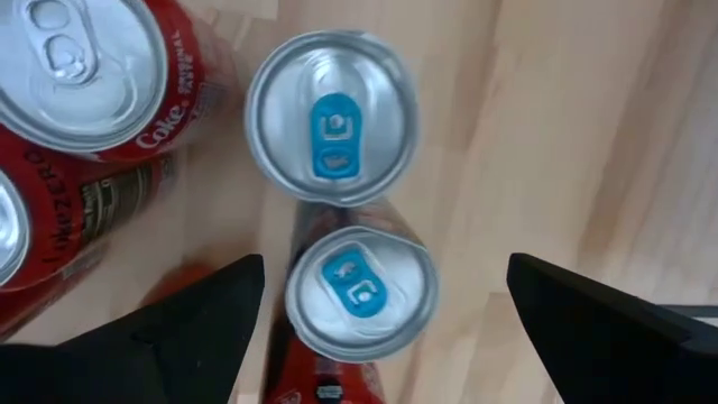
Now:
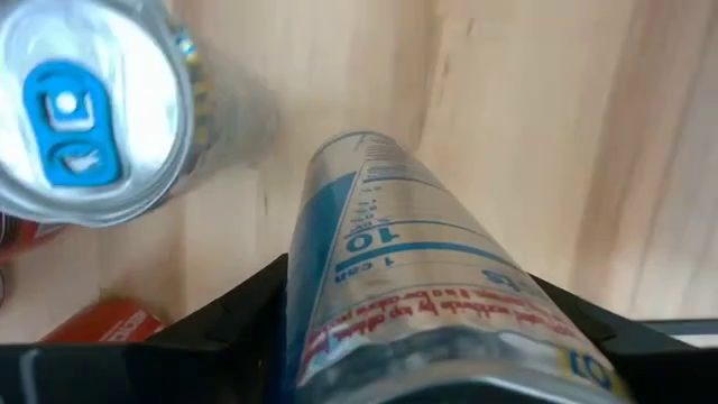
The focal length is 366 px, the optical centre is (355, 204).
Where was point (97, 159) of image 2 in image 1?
[346, 161]
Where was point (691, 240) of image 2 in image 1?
[665, 245]
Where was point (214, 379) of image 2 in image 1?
on the gripper
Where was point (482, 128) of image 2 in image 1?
[519, 142]
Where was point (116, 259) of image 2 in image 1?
[201, 229]
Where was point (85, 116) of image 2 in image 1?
[346, 132]
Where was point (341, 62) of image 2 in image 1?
[414, 77]
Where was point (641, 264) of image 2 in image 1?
[626, 261]
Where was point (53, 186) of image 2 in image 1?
[316, 177]
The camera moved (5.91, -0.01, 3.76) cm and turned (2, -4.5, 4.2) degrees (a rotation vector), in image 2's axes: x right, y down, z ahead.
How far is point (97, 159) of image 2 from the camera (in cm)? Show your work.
Match in image 1: (346, 161)
Lens distortion: small
With the camera's turn undone = (346, 161) rotated by (-2, 4.5, -4.2) degrees = (372, 174)
Disparity in x = 372 − 97 = 275 px
Pixels from centre = 372 − 355 = 17 px
Depth = (focal length × move right − pixels from centre × move ahead) / disparity = (366 × 5.91 − 17 × 3.76) / 275 = (2163.06 − 63.92) / 275 = 2099.14 / 275 = 7.6 cm
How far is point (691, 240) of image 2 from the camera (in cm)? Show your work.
Match in image 1: (665, 245)
Lens distortion: small
With the camera's turn undone = (665, 245) rotated by (-2, 4.5, -4.2) degrees = (722, 236)
Disparity in x = 722 − 691 = 31 px
Pixels from centre = 722 − 355 = 367 px
Depth = (focal length × move right − pixels from centre × move ahead) / disparity = (366 × 5.91 − 367 × 3.76) / 31 = (2163.06 − 1379.92) / 31 = 783.14 / 31 = 25.3 cm
